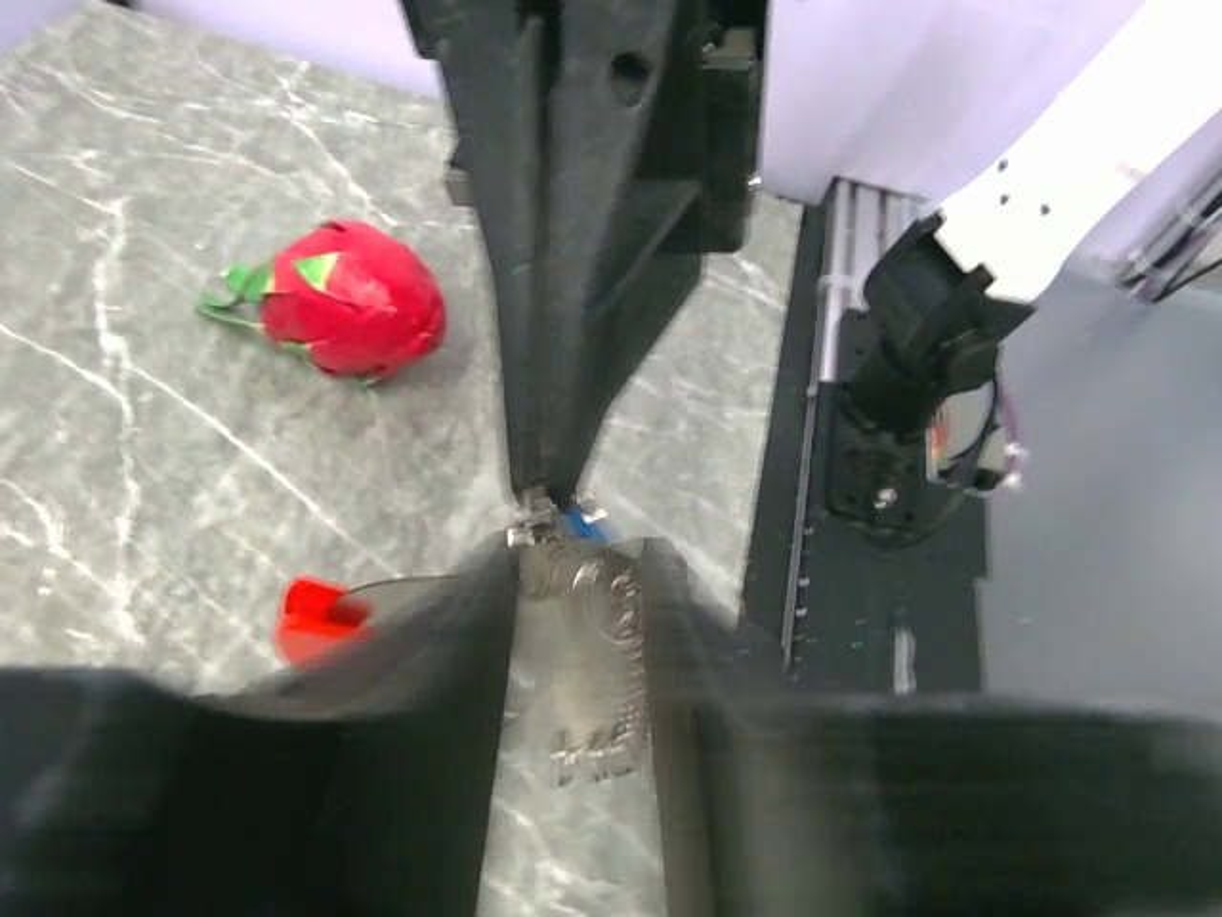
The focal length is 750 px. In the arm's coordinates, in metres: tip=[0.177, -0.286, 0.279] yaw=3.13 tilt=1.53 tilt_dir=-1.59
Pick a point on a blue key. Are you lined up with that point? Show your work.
Blue key: at (579, 516)
Spot straight below the gripper: (578, 552)
Error right in the picture ≈ -0.001 m
Error up in the picture ≈ 0.006 m
Picture right, in the arm's axes = (cos(yaw), sin(yaw)) = (cos(3.13), sin(3.13)) = (-1.000, 0.012)
Picture up, in the arm's axes = (-sin(yaw), cos(yaw)) = (-0.012, -1.000)
Move = error right × picture right + error up × picture up = -0.001 × (-1.000, 0.012) + 0.006 × (-0.012, -1.000) = (0.001, -0.006) m
Target = tip + move = (0.177, -0.286) + (0.001, -0.006) = (0.178, -0.292) m
Length of the move = √(0.001² + (-0.006)²) = 0.006 m
Lined up (within 0.02 m)? 0.006 < 0.02, so yes
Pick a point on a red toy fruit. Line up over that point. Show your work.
Red toy fruit: at (354, 297)
Spot straight below the gripper: (578, 552)
Error right in the picture ≈ -0.120 m
Error up in the picture ≈ 0.256 m
Picture right, in the arm's axes = (cos(yaw), sin(yaw)) = (cos(3.13), sin(3.13)) = (-1.000, 0.012)
Picture up, in the arm's axes = (-sin(yaw), cos(yaw)) = (-0.012, -1.000)
Move = error right × picture right + error up × picture up = -0.120 × (-1.000, 0.012) + 0.256 × (-0.012, -1.000) = (0.117, -0.257) m
Target = tip + move = (0.177, -0.286) + (0.117, -0.257) = (0.294, -0.543) m
Length of the move = √(0.117² + (-0.257)²) = 0.282 m
Already lined up (within 0.02 m)? 0.282 ≥ 0.02, so no
